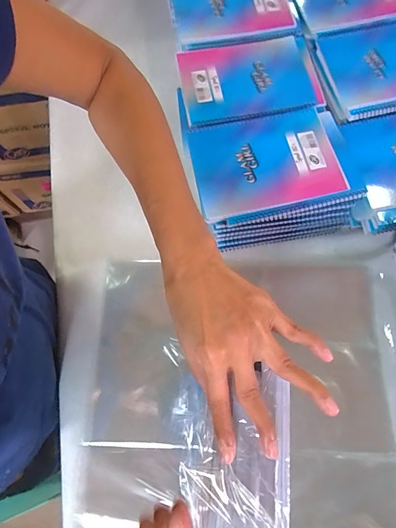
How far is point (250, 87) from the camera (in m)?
0.545
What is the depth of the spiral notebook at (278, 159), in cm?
49.5
